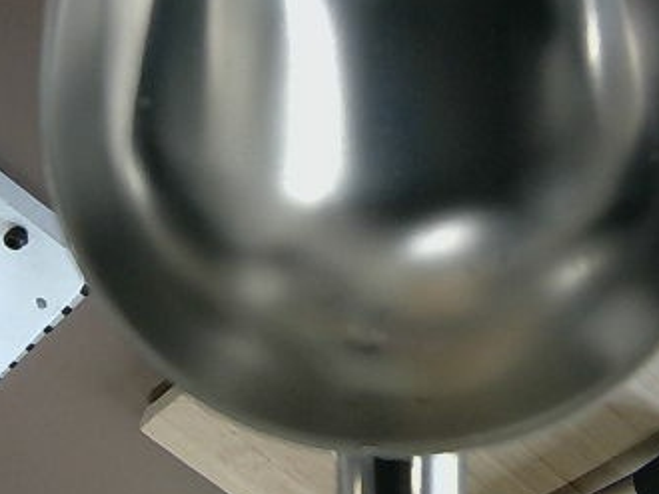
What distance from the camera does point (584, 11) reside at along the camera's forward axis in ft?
0.479

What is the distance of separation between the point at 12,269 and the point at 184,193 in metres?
0.335

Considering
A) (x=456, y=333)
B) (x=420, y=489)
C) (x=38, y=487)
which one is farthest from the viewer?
(x=38, y=487)

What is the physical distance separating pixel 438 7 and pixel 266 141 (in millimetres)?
33

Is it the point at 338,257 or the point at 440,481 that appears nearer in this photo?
the point at 440,481

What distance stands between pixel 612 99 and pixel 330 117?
4.6 centimetres

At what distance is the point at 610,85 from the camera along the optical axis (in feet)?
0.481

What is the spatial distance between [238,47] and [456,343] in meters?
0.055

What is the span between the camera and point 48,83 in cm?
14.3

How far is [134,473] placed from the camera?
1.766ft

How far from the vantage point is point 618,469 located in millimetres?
444

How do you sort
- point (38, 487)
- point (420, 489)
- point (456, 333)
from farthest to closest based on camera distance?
point (38, 487), point (456, 333), point (420, 489)

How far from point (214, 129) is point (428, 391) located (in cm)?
5.0

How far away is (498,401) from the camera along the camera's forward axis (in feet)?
0.432

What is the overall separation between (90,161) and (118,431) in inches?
15.92

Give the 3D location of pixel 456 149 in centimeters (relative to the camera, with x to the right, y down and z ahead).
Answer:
(1.9, -1.5, 13.9)

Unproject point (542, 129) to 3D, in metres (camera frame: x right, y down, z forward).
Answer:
(0.033, -0.018, 0.142)

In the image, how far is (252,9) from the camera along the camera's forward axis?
139 mm

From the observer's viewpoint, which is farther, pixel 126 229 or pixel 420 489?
pixel 126 229

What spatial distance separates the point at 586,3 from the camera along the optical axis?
0.146 m

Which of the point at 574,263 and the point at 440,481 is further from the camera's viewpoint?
the point at 574,263

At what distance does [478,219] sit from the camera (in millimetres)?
139

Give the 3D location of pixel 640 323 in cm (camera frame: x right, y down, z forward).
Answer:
(4.8, 1.2, 14.5)
